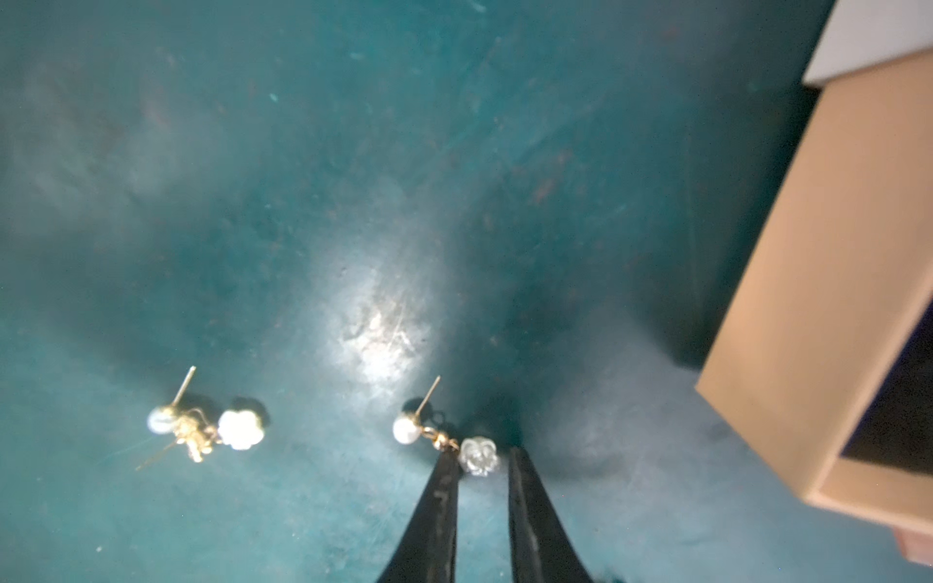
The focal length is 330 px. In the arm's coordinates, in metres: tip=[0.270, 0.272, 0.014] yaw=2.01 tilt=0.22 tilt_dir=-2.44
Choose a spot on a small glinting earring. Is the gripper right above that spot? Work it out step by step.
Small glinting earring: at (477, 456)
Spot straight below the gripper: (485, 469)
Error right in the picture ≈ -0.002 m
Error up in the picture ≈ 0.003 m
Picture right, in the arm's axes = (cos(yaw), sin(yaw)) = (cos(2.01), sin(2.01)) = (-0.425, 0.905)
Picture up, in the arm's axes = (-sin(yaw), cos(yaw)) = (-0.905, -0.425)
Move = error right * picture right + error up * picture up = -0.002 * (-0.425, 0.905) + 0.003 * (-0.905, -0.425) = (-0.002, -0.003) m
Target = tip + move = (0.270, 0.272) + (-0.002, -0.003) = (0.268, 0.269) m
Distance to move = sqrt((-0.002)^2 + (-0.003)^2) = 0.004 m
Lined up (within 0.02 m)? 0.004 < 0.02, so yes
